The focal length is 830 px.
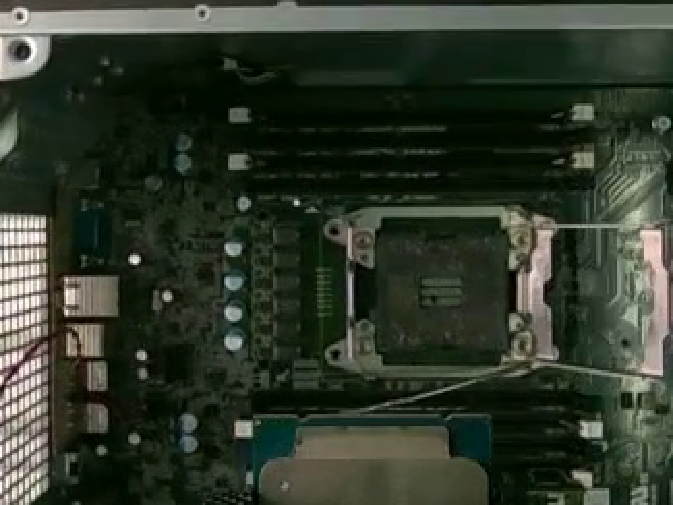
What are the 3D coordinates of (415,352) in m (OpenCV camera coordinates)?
(0.035, 0.044, 0.367)

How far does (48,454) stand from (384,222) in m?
0.17

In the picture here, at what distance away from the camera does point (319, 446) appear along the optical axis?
157 millimetres

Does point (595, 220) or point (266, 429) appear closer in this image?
point (266, 429)

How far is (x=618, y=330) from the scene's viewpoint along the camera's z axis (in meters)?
0.37

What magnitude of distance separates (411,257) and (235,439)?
112mm

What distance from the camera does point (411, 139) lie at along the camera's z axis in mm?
363

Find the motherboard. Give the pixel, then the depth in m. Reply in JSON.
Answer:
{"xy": [185, 321], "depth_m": 0.369}

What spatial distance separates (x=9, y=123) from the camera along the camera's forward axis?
0.23 metres

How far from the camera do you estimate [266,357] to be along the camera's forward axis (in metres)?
0.37

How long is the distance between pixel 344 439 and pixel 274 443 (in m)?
0.01

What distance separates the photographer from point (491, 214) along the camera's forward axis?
365 millimetres

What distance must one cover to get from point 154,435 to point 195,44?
0.19 meters

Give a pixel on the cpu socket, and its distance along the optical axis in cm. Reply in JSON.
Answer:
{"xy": [442, 288], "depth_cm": 36.6}

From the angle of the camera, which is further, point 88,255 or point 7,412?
point 88,255

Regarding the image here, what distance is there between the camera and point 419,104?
364mm

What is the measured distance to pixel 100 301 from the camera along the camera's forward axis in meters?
0.34

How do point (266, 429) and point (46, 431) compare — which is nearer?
point (266, 429)

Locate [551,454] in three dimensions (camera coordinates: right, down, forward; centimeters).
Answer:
(9.4, 8.8, 36.5)
